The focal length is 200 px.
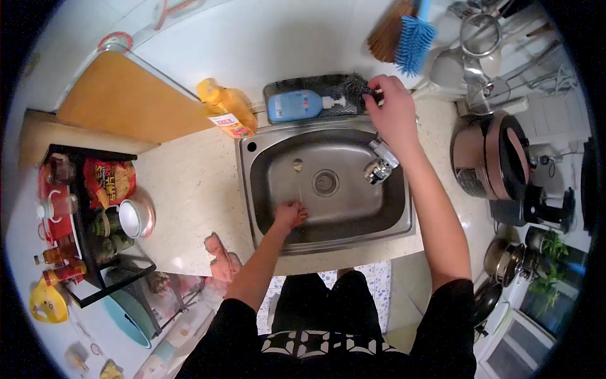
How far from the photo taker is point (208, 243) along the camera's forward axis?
595mm

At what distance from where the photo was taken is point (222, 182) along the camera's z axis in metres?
0.600

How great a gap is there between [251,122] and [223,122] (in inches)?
4.15

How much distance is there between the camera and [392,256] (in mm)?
578

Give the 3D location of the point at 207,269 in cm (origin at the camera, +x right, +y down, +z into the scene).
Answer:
(-33.0, 30.8, 61.0)

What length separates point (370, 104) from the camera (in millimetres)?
301

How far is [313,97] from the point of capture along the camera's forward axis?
1.410ft

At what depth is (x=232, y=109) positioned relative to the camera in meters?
0.458

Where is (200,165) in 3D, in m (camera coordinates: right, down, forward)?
(-0.338, -0.068, 0.615)

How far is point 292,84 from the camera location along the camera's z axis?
1.389 feet

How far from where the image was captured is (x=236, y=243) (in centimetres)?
60.1

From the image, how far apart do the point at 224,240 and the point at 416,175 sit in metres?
0.586

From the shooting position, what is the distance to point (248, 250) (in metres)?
0.597

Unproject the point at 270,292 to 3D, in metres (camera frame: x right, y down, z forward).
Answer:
(-0.216, 0.868, 1.403)
